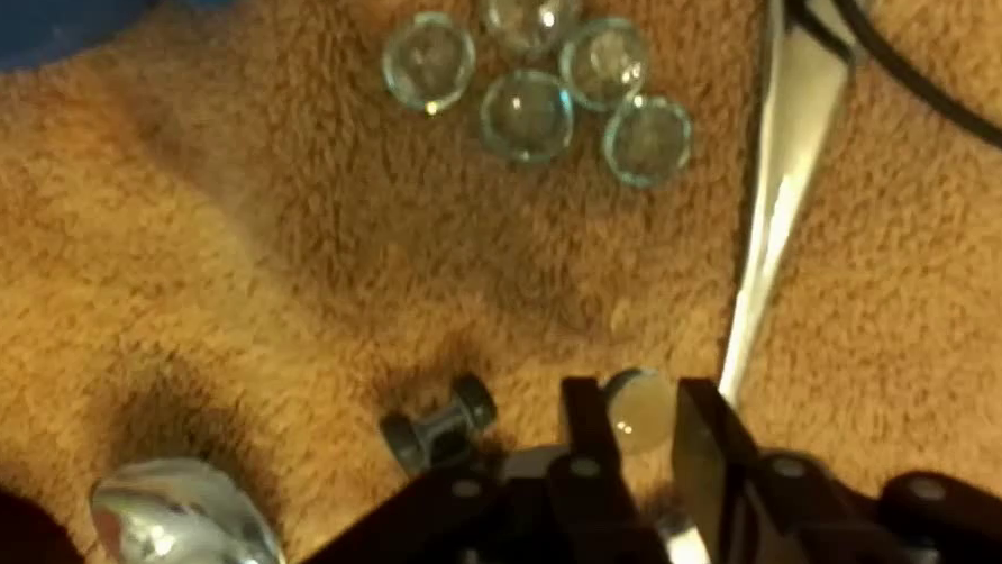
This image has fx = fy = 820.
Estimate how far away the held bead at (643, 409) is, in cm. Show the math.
True span ~ 2.1 cm
Opposite edges: (635, 368), (651, 449)
Span in the image = sqrt((651 - 635)**2 + (449 - 368)**2) = 83 px
Distance from the camera = focal length * true span / span in the image = 820 * 2.1 / 83 = 20.7 cm
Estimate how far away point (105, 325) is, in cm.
18.5
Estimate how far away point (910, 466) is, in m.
0.21
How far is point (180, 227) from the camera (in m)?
0.18
